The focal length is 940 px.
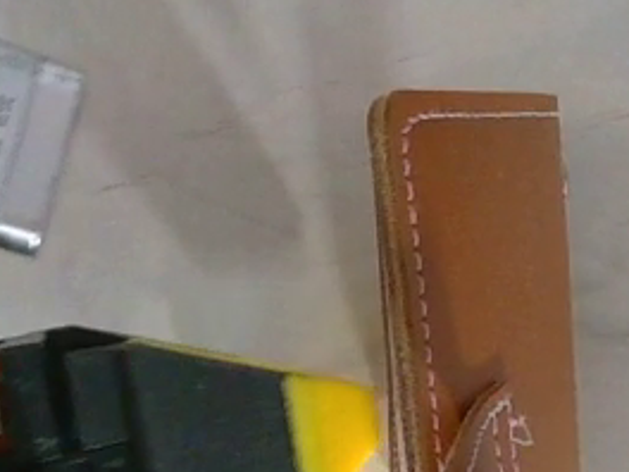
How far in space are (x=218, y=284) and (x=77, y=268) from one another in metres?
0.07

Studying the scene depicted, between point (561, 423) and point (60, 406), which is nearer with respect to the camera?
point (561, 423)

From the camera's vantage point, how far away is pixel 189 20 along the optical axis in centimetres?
30.0

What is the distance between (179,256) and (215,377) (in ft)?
0.37

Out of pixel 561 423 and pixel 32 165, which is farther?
pixel 32 165

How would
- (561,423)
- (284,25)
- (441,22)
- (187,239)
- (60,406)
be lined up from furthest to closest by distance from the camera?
(187,239)
(284,25)
(441,22)
(60,406)
(561,423)

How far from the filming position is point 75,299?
0.34 metres

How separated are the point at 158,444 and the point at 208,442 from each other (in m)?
0.01

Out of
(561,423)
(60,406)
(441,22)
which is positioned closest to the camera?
(561,423)

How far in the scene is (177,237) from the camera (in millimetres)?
307

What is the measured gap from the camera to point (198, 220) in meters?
0.30

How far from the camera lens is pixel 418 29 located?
0.25 meters

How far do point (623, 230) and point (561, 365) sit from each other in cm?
6.4

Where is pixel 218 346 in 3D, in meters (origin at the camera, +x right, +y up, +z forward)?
(-0.031, -0.036, 0.299)

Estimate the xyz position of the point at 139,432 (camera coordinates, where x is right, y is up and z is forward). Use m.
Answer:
(-0.037, -0.041, 0.195)

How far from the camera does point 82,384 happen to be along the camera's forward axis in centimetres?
19.6

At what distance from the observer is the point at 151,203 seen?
313mm

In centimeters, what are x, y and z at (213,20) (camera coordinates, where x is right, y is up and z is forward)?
(-3.0, 6.4, 29.4)

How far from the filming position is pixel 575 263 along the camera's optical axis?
22.9 centimetres

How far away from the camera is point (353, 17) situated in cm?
26.5

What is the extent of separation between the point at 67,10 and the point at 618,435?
0.751 ft
